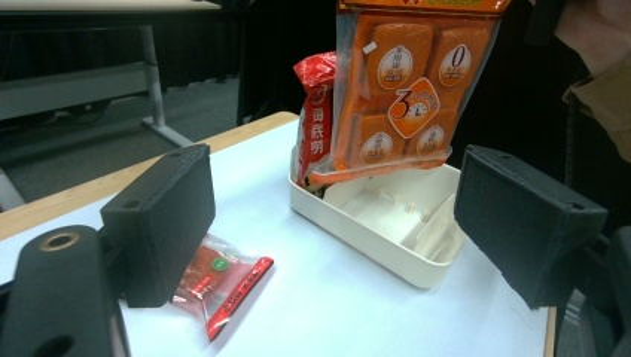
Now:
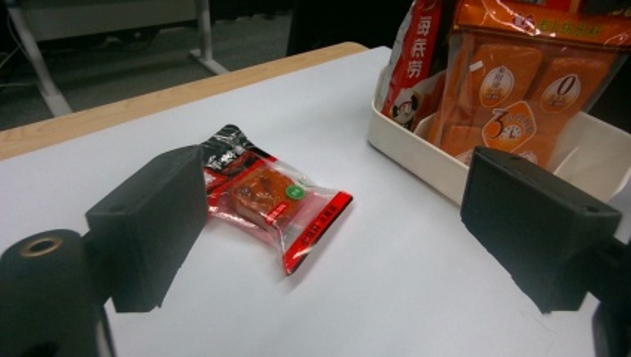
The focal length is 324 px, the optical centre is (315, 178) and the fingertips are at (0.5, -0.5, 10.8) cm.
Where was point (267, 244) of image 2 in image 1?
[195, 315]
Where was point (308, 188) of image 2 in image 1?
[233, 258]
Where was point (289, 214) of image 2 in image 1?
[213, 285]
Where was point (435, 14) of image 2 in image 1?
[326, 104]
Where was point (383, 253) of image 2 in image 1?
[299, 309]
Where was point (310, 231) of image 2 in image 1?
[232, 297]
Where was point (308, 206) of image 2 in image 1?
[234, 274]
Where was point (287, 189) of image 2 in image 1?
[213, 262]
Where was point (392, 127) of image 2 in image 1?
[305, 195]
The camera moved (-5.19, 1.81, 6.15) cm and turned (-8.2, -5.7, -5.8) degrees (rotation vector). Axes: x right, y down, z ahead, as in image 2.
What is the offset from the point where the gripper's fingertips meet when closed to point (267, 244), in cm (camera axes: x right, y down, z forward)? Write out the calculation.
In image 1: (195, 315)
Lens distortion: small
Without the rotation = (195, 315) rotated by (8.2, 5.7, 5.8) degrees = (225, 250)
Disparity in x = 225 - 267 = -42 px
Pixels from centre = 225 - 315 = -90 px
Depth = (focal length * move right - pixels from centre * move ahead) / disparity = (324 * (-5.19) - (-90) * 6.15) / (-42) = (-1681.56 - (-553.5)) / (-42) = -1128.06 / (-42) = 26.9 cm
Right of the camera = (x - centre x) * depth / focal length = (267 - 315) * 26.9 / 324 = -4.0 cm
Down from the camera = (y - centre y) * depth / focal length = (244 - 178) * 26.9 / 324 = 5.5 cm
Offset = (right, down, depth) - fingertips = (-4.0, 5.5, 26.9) - (0.5, -0.5, 10.8) = (-4.5, 6.0, 16.1) cm
Between the fingers? no
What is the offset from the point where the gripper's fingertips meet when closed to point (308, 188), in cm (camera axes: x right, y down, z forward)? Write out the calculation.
In image 1: (233, 258)
Lens distortion: small
Without the rotation = (233, 258) rotated by (8.2, 5.7, 5.8) degrees = (263, 202)
Disparity in x = 263 - 308 = -45 px
Pixels from centre = 263 - 315 = -52 px
Depth = (focal length * move right - pixels from centre * move ahead) / disparity = (324 * (-5.19) - (-52) * 6.15) / (-45) = (-1681.56 - (-319.8)) / (-45) = -1361.76 / (-45) = 30.3 cm
Right of the camera = (x - centre x) * depth / focal length = (308 - 315) * 30.3 / 324 = -0.7 cm
Down from the camera = (y - centre y) * depth / focal length = (188 - 178) * 30.3 / 324 = 0.9 cm
Offset = (right, down, depth) - fingertips = (-0.7, 0.9, 30.3) - (0.5, -0.5, 10.8) = (-1.2, 1.4, 19.5) cm
Between the fingers? no
